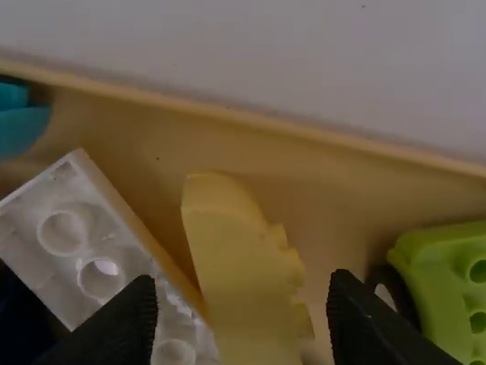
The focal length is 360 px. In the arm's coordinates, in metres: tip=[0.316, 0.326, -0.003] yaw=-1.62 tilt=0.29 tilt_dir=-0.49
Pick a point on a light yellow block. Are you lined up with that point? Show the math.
Light yellow block: at (249, 273)
Where the gripper would land: (244, 291)
Gap right in the image ~ 0.001 m
Gap up in the image ~ 0.009 m
Image right, in the arm's axes = (cos(yaw), sin(yaw)) = (cos(-1.62), sin(-1.62)) = (-0.049, -0.999)
Image up, in the arm's axes = (-sin(yaw), cos(yaw)) = (0.999, -0.049)
Move = gap right * image right + gap up * image up = 0.001 * (-0.049, -0.999) + 0.009 * (0.999, -0.049) = (0.009, -0.001) m
Goal = tip + move = (0.316, 0.326) + (0.009, -0.001) = (0.325, 0.325) m
Length of the move = sqrt(0.009**2 + (-0.001)**2) = 0.009 m
Lined up (within 0.02 m)? 0.009 < 0.02, so yes
